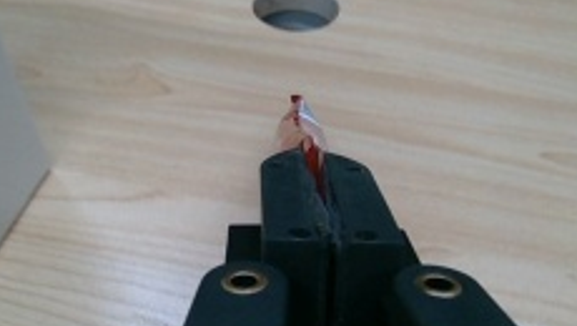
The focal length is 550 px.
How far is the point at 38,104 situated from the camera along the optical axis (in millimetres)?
253

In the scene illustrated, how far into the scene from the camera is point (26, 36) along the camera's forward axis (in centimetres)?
28.9

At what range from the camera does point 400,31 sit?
1.000ft

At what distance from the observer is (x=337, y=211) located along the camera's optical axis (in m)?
0.091

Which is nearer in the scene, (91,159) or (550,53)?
(91,159)

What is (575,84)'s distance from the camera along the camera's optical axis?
27.8 centimetres

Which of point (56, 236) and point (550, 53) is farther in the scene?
point (550, 53)

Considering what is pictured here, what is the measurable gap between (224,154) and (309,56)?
81mm

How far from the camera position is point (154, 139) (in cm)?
24.0

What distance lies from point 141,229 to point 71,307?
0.039 metres

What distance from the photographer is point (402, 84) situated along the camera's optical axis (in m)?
0.273

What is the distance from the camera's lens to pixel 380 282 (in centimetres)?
8.1

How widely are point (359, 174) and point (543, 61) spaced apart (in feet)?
0.730

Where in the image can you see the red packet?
(304, 129)

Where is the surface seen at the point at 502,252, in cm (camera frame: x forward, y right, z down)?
(20.8, 8.1, 3.4)

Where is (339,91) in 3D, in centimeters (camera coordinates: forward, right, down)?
(26.7, 2.5, -3.5)

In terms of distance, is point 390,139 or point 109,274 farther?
point 390,139

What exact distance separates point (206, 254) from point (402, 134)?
0.106m
